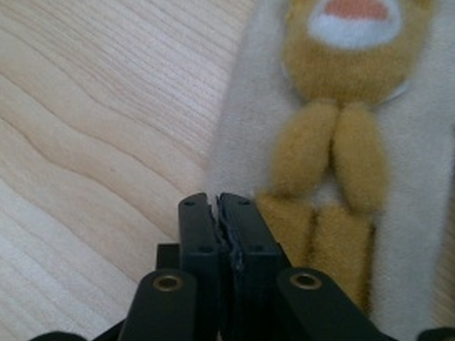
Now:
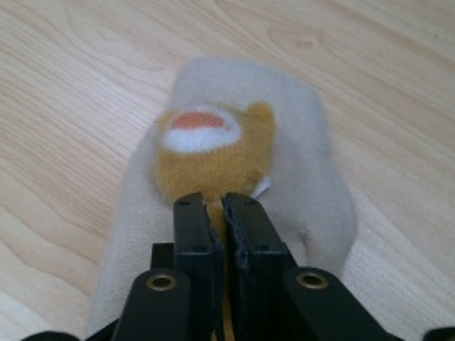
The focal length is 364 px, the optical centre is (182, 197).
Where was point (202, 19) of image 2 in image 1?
out of view
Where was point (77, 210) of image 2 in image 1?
[116, 91]
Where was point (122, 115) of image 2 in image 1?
out of view
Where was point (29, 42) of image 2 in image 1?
out of view
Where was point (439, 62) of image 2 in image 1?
out of view
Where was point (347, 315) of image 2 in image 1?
on the gripper
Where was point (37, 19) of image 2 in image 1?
out of view
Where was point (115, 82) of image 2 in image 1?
out of view
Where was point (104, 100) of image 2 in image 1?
out of view
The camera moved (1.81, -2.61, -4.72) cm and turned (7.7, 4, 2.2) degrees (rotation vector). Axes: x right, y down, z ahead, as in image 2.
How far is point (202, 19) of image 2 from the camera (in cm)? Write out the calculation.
Match in image 1: out of view, so can't triangulate
Depth ≈ 22.1 cm
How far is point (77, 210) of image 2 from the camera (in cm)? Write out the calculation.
Match in image 1: (116, 91)
Lens distortion: small
Corrected for the turn = (116, 91) rotated by (-7.7, -4, -2.2) degrees = (89, 144)
Parallax in y = 144 − 210 = -66 px
Pixels from centre = 144 − 197 = -53 px
Depth = (focal length × move down − pixels from centre × move ahead) / parallax = (364 × (-2.61) − (-53) × (-4.72)) / (-66) = (-950.04 − 250.16) / (-66) = -1200.2 / (-66) = 18.2 cm
